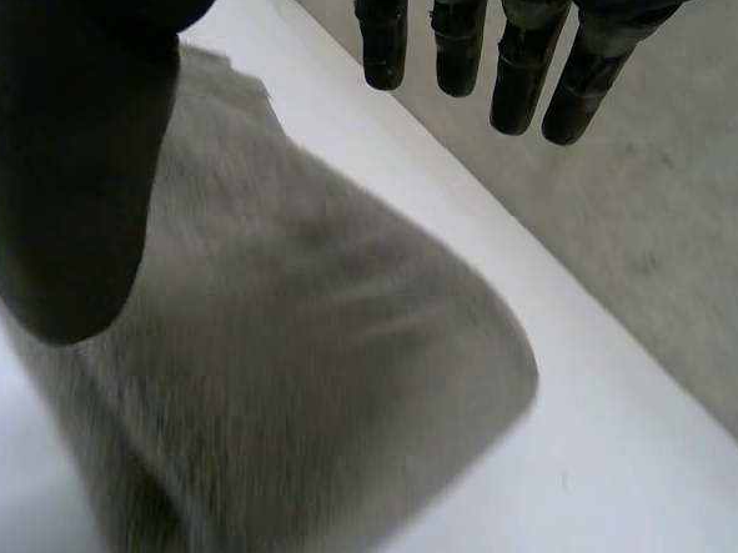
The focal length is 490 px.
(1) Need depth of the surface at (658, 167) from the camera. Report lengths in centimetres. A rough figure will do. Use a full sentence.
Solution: Measured from the camera, the surface at (658, 167) is 57 centimetres away.
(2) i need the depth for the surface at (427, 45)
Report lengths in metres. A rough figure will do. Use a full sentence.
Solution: The camera sees the surface at (427, 45) at a depth of 0.73 metres.
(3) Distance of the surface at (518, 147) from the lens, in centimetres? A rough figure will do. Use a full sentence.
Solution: The range from the camera to the surface at (518, 147) is 66 centimetres.
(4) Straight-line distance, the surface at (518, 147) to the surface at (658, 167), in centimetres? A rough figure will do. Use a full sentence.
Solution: As the crow flies, the surface at (518, 147) to the surface at (658, 167) is 17 centimetres.
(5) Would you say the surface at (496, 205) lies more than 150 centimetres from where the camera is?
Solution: nope
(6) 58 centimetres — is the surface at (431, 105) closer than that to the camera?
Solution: nope
